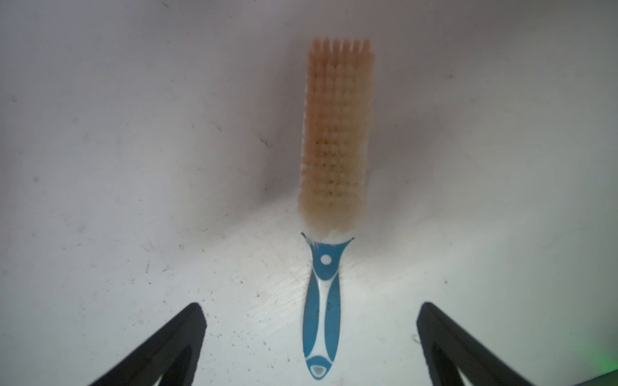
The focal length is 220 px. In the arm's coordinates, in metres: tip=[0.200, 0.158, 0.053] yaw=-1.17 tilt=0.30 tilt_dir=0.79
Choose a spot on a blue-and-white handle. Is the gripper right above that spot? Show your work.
Blue-and-white handle: pixel (323, 303)
Spot straight below the gripper: (318, 270)
Gap right in the image ~ 0.004 m
Gap up in the image ~ -0.022 m
Image right, in the arm's axes = (cos(yaw), sin(yaw)) = (cos(-1.17), sin(-1.17)) = (0.390, -0.921)
Image up, in the arm's axes = (-sin(yaw), cos(yaw)) = (0.921, 0.390)
Move = gap right * image right + gap up * image up = 0.004 * (0.390, -0.921) + (-0.022) * (0.921, 0.390) = (-0.019, -0.012) m
Goal = tip + move = (0.200, 0.158) + (-0.019, -0.012) = (0.181, 0.146) m
Length of the move = sqrt((-0.019)**2 + (-0.012)**2) = 0.022 m
Lined up (within 0.02 m)? 0.022 >= 0.02, so no
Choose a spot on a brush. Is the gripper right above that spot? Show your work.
Brush: pixel (340, 65)
Spot straight below the gripper: (318, 270)
Gap right in the image ~ 0.009 m
Gap up in the image ~ 0.099 m
Image right, in the arm's axes = (cos(yaw), sin(yaw)) = (cos(-1.17), sin(-1.17)) = (0.390, -0.921)
Image up, in the arm's axes = (-sin(yaw), cos(yaw)) = (0.921, 0.390)
Move = gap right * image right + gap up * image up = 0.009 * (0.390, -0.921) + 0.099 * (0.921, 0.390) = (0.095, 0.030) m
Goal = tip + move = (0.200, 0.158) + (0.095, 0.030) = (0.295, 0.188) m
Length of the move = sqrt(0.095**2 + 0.030**2) = 0.100 m
Lined up (within 0.02 m)? 0.100 >= 0.02, so no
